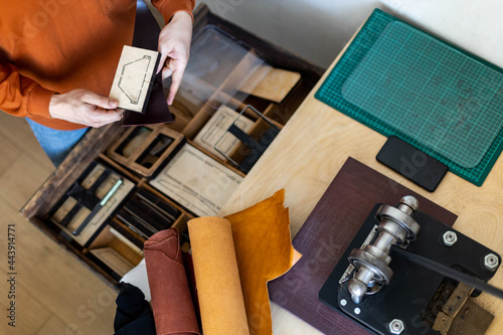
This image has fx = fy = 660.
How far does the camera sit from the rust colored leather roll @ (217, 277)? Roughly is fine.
1.1 m
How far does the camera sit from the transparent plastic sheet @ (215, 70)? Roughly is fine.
1.8 m
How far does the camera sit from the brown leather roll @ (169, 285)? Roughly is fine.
1.1 m
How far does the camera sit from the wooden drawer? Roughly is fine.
1.8 m
